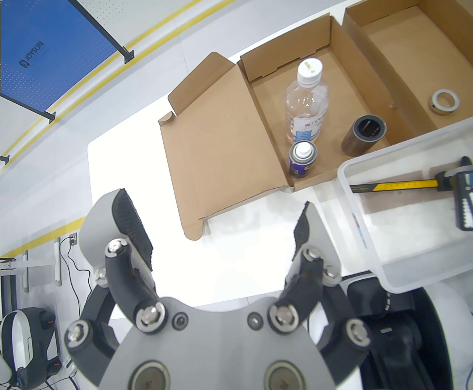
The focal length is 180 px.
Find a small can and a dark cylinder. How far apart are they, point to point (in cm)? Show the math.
Small can: pixel (303, 153), depth ≈ 28.0 cm
Dark cylinder: pixel (367, 130), depth ≈ 30.0 cm
Gap in the image plane ≈ 13.6 cm
Depth gap = 30.0 − 28.0 = 2.0 cm
Total distance = √(gap in the image plane² + depth gap²) = √(13.6² + 2.0²) = 13.7 cm
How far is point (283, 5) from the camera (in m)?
1.382
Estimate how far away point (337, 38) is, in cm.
35.0
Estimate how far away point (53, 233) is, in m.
1.844
